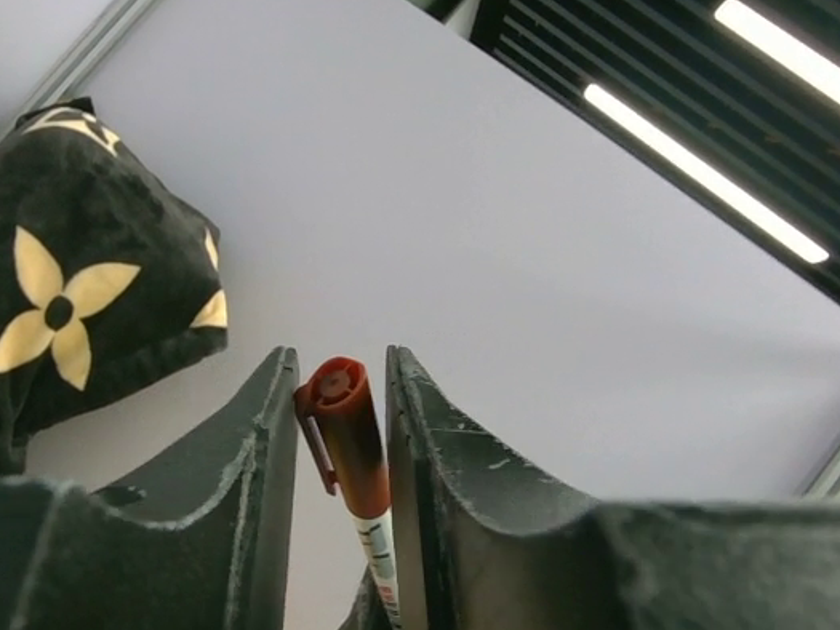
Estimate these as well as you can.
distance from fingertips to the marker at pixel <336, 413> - 2.3 cm
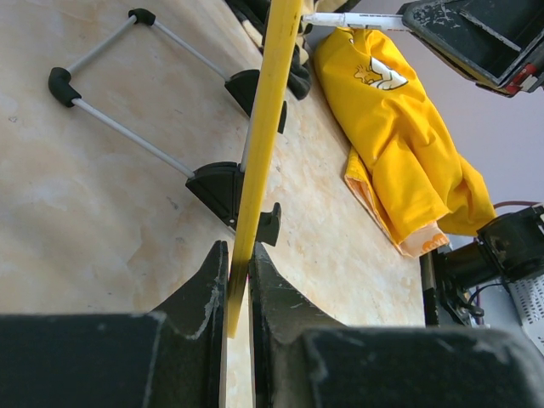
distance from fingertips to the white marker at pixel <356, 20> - 20.0 cm
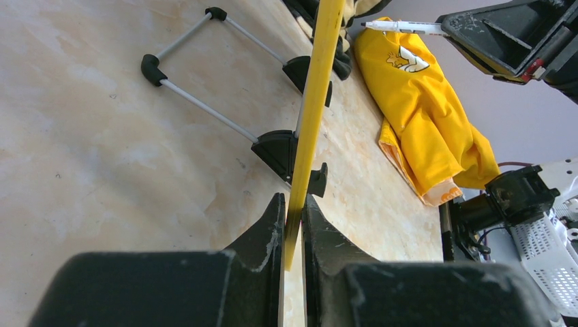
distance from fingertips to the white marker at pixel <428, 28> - 22.4 cm
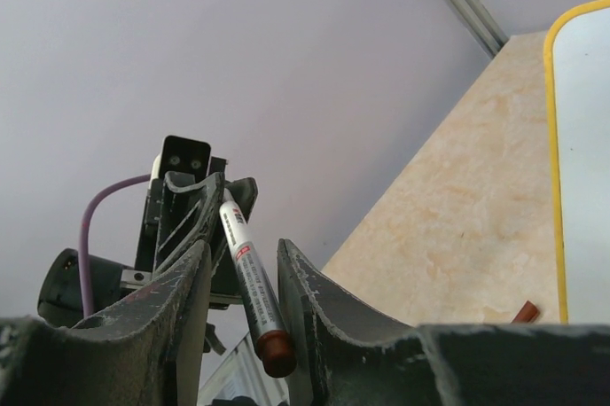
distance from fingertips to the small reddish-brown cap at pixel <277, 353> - 5.5 cm
